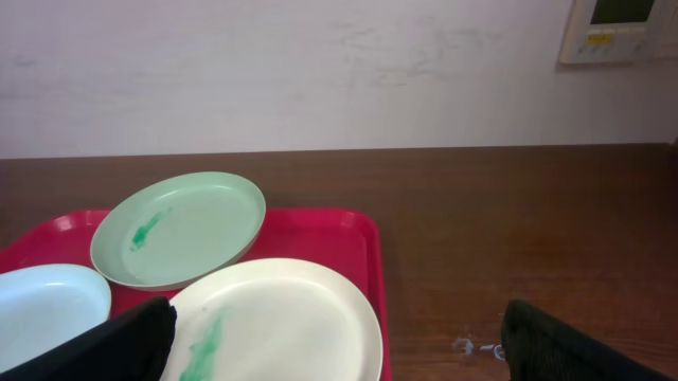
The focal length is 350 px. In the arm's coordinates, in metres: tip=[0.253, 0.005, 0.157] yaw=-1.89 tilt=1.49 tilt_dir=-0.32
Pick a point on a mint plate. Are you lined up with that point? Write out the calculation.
Mint plate: pixel (181, 229)
Where the gripper would land, going straight down: below the picture
Error right in the picture: about -0.191 m
Error up in the picture: about 0.263 m
Picture right, in the arm's axes = (cos(yaw), sin(yaw)) = (cos(-1.89), sin(-1.89)) = (-0.314, -0.949)
Picture up, in the arm's axes = (-sin(yaw), cos(yaw)) = (0.949, -0.314)
Move = error right * picture right + error up * picture up = -0.191 * (-0.314, -0.949) + 0.263 * (0.949, -0.314) = (0.310, 0.099) m
Goal = tip + move = (0.253, 0.005) + (0.310, 0.099) = (0.563, 0.104) m
Length of the move = sqrt(0.310^2 + 0.099^2) = 0.325 m
Lined up (within 0.02 m)? 0.325 >= 0.02, so no
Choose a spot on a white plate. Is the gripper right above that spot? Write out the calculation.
White plate: pixel (286, 316)
Where the gripper would land, going straight down: below the picture
Error right in the picture: about -0.050 m
Error up in the picture: about 0.136 m
Picture right, in the arm's axes = (cos(yaw), sin(yaw)) = (cos(-1.89), sin(-1.89)) = (-0.314, -0.949)
Picture up, in the arm's axes = (-sin(yaw), cos(yaw)) = (0.949, -0.314)
Move = error right * picture right + error up * picture up = -0.050 * (-0.314, -0.949) + 0.136 * (0.949, -0.314) = (0.145, 0.005) m
Goal = tip + move = (0.253, 0.005) + (0.145, 0.005) = (0.398, 0.010) m
Length of the move = sqrt(0.145^2 + 0.005^2) = 0.145 m
Lined up (within 0.02 m)? 0.145 >= 0.02, so no
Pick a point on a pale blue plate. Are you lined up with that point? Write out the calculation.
Pale blue plate: pixel (48, 307)
Where the gripper would land, going straight down: below the picture
Error right in the picture: about -0.277 m
Error up in the picture: about 0.155 m
Picture right, in the arm's axes = (cos(yaw), sin(yaw)) = (cos(-1.89), sin(-1.89)) = (-0.314, -0.949)
Picture up, in the arm's axes = (-sin(yaw), cos(yaw)) = (0.949, -0.314)
Move = error right * picture right + error up * picture up = -0.277 * (-0.314, -0.949) + 0.155 * (0.949, -0.314) = (0.234, 0.214) m
Goal = tip + move = (0.253, 0.005) + (0.234, 0.214) = (0.487, 0.219) m
Length of the move = sqrt(0.234^2 + 0.214^2) = 0.317 m
Lined up (within 0.02 m)? 0.317 >= 0.02, so no
